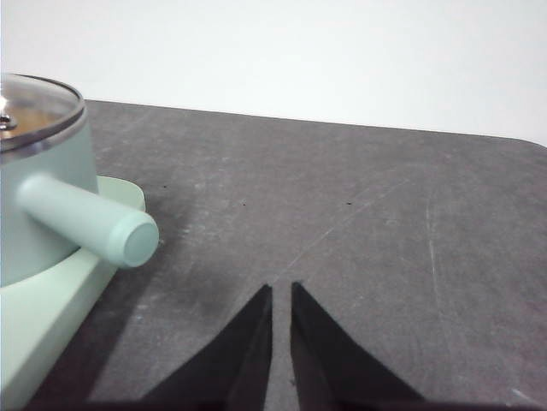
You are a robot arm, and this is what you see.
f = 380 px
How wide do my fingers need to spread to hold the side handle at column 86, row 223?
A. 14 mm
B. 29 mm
B.
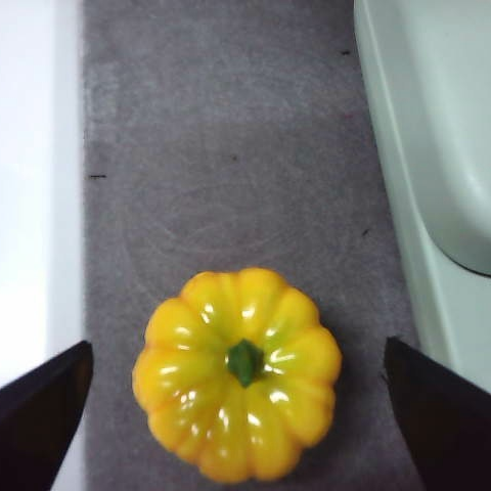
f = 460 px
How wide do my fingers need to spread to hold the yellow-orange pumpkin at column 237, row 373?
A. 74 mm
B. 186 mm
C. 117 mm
A.
